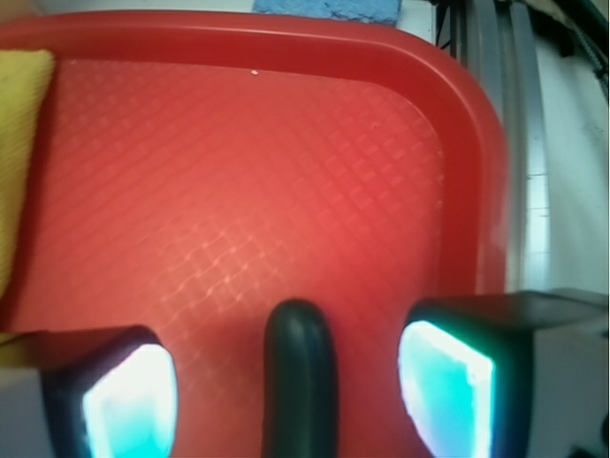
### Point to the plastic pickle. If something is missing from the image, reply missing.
x=300, y=378

